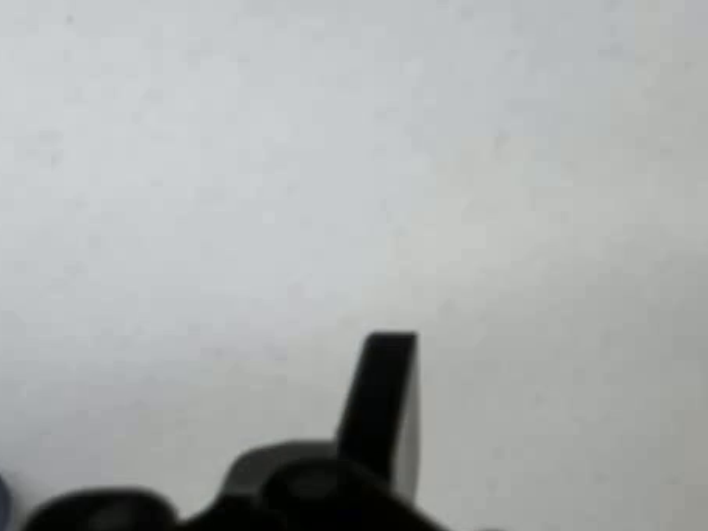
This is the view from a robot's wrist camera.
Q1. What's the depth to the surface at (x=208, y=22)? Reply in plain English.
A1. Somewhere near 12.5 inches.

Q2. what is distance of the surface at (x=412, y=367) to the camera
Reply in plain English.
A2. 5.7 inches or so.

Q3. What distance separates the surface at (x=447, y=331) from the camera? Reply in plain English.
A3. Approximately 14.6 inches.

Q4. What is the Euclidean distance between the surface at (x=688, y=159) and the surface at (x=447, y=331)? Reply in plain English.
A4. ~3.8 inches

